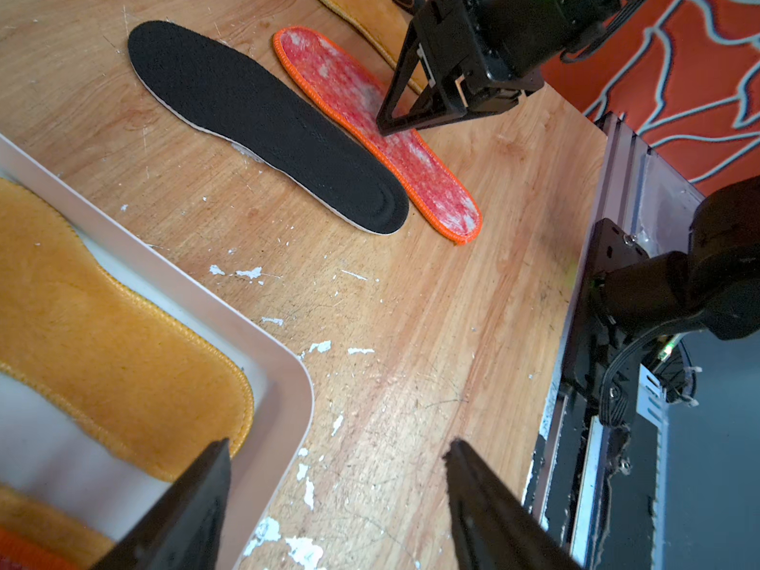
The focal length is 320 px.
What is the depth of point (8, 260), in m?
0.159
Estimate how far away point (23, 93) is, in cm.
19.8
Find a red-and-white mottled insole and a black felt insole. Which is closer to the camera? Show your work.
Red-and-white mottled insole: pixel (334, 80), depth ≈ 28.3 cm
Black felt insole: pixel (215, 87), depth ≈ 24.1 cm
Compare the depths: 24.1 < 28.3
Closer: black felt insole
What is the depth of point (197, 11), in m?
0.267
